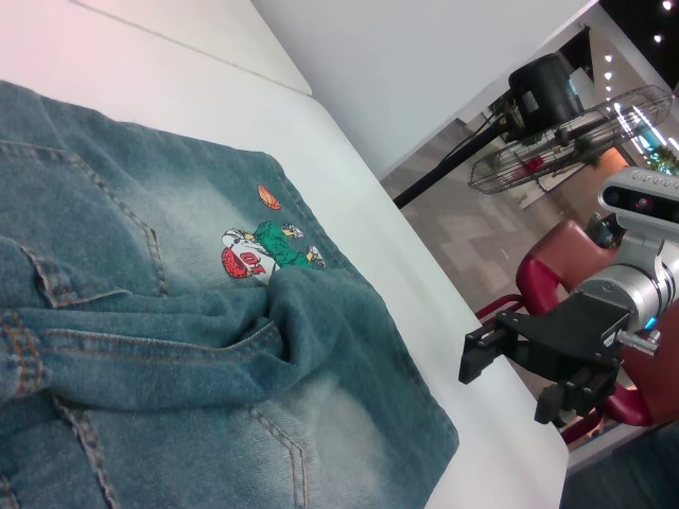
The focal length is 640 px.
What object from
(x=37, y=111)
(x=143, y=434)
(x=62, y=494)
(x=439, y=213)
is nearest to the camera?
(x=62, y=494)

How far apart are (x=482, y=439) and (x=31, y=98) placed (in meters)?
0.465

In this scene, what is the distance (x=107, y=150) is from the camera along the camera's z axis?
38.3 cm

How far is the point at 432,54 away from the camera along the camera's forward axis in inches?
34.76

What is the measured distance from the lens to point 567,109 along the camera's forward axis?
1.475 metres

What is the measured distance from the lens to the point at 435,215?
3.483 meters

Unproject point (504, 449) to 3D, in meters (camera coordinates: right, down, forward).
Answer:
(0.166, 0.185, 0.629)

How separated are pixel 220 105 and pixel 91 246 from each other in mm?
319

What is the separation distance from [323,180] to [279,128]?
0.239 feet

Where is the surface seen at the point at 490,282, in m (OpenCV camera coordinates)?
(0.852, 0.135, 3.486)

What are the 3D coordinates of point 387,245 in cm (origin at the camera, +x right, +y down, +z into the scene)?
(6.4, -1.4, 74.3)

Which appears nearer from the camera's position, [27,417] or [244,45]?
[27,417]

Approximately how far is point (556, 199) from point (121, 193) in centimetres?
476.2

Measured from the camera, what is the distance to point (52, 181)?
0.325m

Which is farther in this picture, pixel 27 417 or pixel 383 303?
pixel 383 303

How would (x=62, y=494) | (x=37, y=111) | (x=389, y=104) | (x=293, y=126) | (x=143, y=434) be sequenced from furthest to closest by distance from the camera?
(x=389, y=104)
(x=293, y=126)
(x=37, y=111)
(x=143, y=434)
(x=62, y=494)

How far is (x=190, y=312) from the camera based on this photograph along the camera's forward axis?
31.5cm

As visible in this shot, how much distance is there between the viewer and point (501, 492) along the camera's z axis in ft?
1.834

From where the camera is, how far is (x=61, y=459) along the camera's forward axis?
0.749 feet

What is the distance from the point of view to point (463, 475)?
1.711ft

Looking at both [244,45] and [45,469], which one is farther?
[244,45]

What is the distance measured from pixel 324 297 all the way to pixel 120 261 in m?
0.150

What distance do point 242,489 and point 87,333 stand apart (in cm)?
10.5
